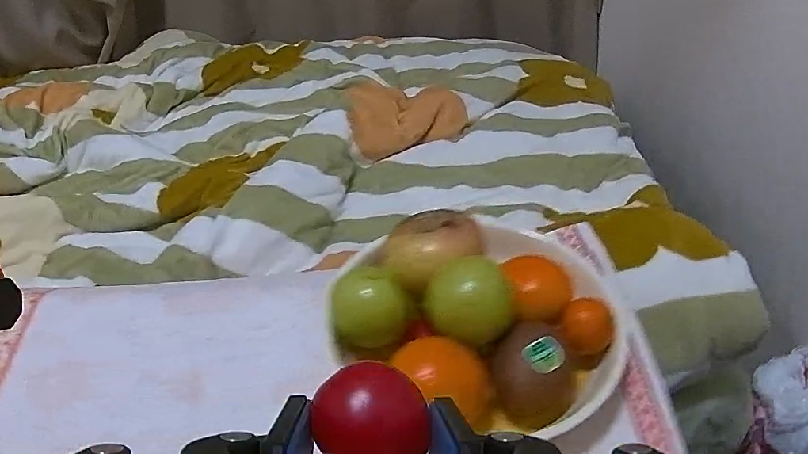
Q: What depth direction, closer to the camera or farther from it, takes the reddish apple at (368, 417) to the kiwi?
A: Farther
Q: To get the green apple at (470, 295) over to the reddish apple at (368, 417), would it have to move closer to the camera or farther from the camera?
A: Closer
Q: So in this shot, is the reddish apple at (368, 417) right or left of the white bowl at (505, 242)?
A: Left
Q: When the reddish apple at (368, 417) is moved over to the white bowl at (505, 242), does it end up farther from the camera or closer to it?
A: Farther
Q: is a 10 centimeters opening between the fingers too small for the green apple at (470, 295)?
A: No
